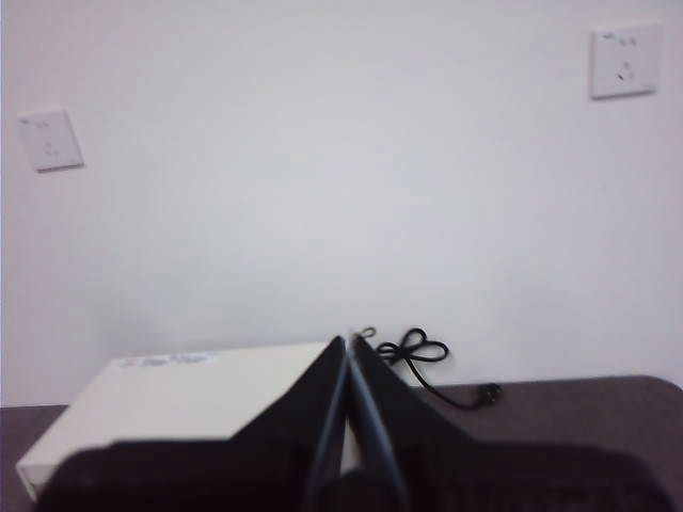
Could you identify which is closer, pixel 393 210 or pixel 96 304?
pixel 393 210

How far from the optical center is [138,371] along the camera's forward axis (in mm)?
671

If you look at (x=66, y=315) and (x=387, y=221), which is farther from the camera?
(x=66, y=315)

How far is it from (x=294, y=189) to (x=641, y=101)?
531 mm

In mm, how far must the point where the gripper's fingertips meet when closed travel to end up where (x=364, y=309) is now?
715

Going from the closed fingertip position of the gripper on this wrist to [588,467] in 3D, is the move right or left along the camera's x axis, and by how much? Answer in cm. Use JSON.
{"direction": "right", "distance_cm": 2.7}

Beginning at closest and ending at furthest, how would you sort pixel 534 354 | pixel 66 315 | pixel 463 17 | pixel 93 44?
pixel 463 17 → pixel 93 44 → pixel 534 354 → pixel 66 315

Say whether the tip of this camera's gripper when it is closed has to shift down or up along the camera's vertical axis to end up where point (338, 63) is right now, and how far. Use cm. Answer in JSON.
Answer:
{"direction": "up", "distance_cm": 30.8}

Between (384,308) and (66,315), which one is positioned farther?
(66,315)

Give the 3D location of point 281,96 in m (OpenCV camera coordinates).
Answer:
(-0.105, -0.241, 0.736)

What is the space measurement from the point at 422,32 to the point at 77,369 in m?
0.87

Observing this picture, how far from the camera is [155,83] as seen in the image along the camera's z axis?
2.445ft

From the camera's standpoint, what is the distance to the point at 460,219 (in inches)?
30.54

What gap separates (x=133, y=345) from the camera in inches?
35.88

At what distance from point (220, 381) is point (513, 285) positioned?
1.613 ft

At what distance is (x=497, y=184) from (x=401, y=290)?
23.6 cm

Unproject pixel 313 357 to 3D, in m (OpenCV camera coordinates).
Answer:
(-0.050, 0.139, 0.645)

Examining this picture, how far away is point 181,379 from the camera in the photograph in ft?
2.10

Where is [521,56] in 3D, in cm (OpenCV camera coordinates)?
(24.4, -28.3, 68.9)

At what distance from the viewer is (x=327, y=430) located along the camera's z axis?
0.09 meters

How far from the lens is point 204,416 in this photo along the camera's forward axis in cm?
56.0

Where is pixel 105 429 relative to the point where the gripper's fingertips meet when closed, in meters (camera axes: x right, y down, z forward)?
(-0.286, 0.179, 0.431)

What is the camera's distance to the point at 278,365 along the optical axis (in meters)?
0.64

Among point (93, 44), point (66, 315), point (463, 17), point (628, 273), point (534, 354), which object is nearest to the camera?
point (463, 17)

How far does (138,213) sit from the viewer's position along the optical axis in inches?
32.33

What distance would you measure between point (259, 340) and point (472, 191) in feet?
1.51

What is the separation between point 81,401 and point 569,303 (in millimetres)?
744
